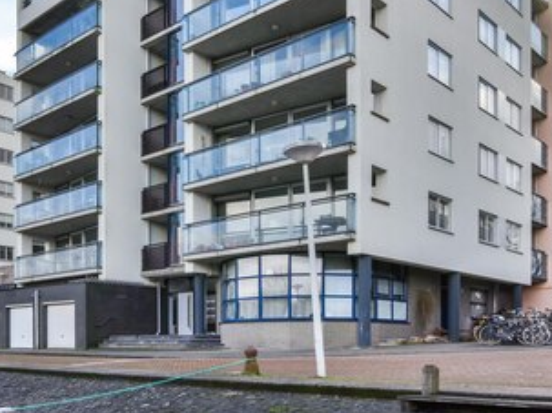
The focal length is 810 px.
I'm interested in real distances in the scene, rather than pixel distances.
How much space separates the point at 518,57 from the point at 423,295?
49.4ft

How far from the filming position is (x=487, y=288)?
36.9 m

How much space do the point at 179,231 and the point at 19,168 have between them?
12.9 m

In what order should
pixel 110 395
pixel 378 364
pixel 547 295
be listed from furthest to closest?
pixel 547 295, pixel 378 364, pixel 110 395

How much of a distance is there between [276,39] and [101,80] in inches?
366

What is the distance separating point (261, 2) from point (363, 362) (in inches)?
586

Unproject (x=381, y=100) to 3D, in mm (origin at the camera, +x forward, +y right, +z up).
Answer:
(27027, 3477, 3516)

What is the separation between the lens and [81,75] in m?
36.0

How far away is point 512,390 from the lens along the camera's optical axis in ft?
30.8

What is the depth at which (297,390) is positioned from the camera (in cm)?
1082

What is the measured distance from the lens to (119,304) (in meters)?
33.1

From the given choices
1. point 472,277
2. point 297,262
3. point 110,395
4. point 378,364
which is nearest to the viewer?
point 110,395

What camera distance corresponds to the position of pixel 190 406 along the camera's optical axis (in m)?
11.6

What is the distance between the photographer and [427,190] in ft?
97.3

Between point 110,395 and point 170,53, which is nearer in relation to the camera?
point 110,395

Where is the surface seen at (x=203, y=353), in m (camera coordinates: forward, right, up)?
(23.54, -2.12, -4.22)

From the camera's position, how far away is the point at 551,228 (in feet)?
142

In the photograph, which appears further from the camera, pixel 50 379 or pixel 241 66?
pixel 241 66

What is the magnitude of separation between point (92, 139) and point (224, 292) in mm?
10646

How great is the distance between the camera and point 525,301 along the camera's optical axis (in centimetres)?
4158

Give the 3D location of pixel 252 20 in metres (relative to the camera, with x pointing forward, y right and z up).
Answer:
(28.02, -0.82, 6.52)

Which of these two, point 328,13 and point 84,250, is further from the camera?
point 84,250

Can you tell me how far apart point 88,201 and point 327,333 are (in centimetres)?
1389
